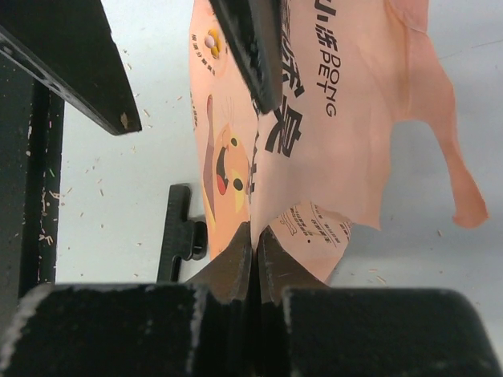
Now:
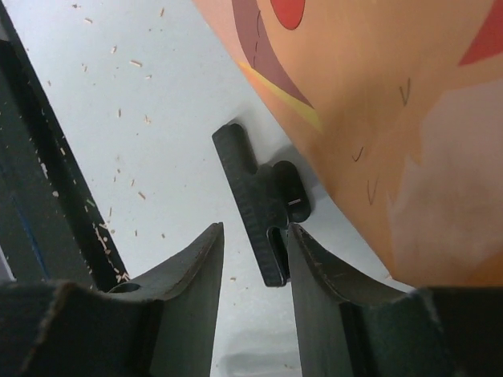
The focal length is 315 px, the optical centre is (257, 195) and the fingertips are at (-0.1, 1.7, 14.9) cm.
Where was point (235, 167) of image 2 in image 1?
[175, 211]
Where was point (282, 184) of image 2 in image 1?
[196, 235]
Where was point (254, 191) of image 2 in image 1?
[179, 231]
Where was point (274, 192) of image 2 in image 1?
[189, 238]
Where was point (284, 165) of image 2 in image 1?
[202, 225]
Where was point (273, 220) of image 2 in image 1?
[181, 252]
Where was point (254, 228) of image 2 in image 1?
[167, 251]
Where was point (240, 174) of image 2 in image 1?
[175, 217]
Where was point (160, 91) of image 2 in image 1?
[152, 139]
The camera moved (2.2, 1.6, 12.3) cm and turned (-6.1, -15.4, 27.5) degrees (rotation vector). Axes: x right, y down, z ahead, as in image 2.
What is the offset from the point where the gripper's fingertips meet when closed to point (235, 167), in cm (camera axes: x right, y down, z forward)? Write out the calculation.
Match in image 1: (175, 211)
Lens distortion: small
With the camera's turn undone = (175, 211) rotated by (6.1, 15.4, -27.5) degrees = (267, 194)
Disparity in x = 267 − 235 = 32 px
Pixels from centre = 267 − 257 = 10 px
Depth = (focal length × move right − pixels from centre × move ahead) / disparity = (315 × 2.2 − 10 × 12.3) / 32 = (693 − 123) / 32 = 570 / 32 = 17.8 cm
Right of the camera = (x − centre x) × depth / focal length = (235 − 257) × 17.8 / 315 = -1.2 cm
Down from the camera = (y − centre y) × depth / focal length = (167 − 195) × 17.8 / 315 = -1.6 cm
From the fingertips = (right, down, depth) − fingertips = (-1.2, -1.6, 17.8) − (-0.1, 1.7, 14.9) = (-1.1, -3.3, 2.9) cm
Between the fingers? no
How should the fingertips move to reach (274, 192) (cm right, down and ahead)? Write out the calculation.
Match in image 1: (189, 238)
Lens distortion: small
With the camera's turn undone = (189, 238) rotated by (6.1, 15.4, -27.5) degrees = (291, 211)
Disparity in y = 211 − 192 = 19 px
Pixels from centre = 211 − 195 = 16 px
Depth = (focal length × move down − pixels from centre × move ahead) / disparity = (315 × 1.6 − 16 × 12.3) / 19 = (504 − 196.8) / 19 = 307.2 / 19 = 16.2 cm
Right of the camera = (x − centre x) × depth / focal length = (274 − 257) × 16.2 / 315 = 0.9 cm
Down from the camera = (y − centre y) × depth / focal length = (192 − 195) × 16.2 / 315 = -0.2 cm
From the fingertips = (right, down, depth) − fingertips = (0.9, -0.2, 16.2) − (-0.1, 1.7, 14.9) = (1.0, -1.9, 1.3) cm
Between the fingers? no
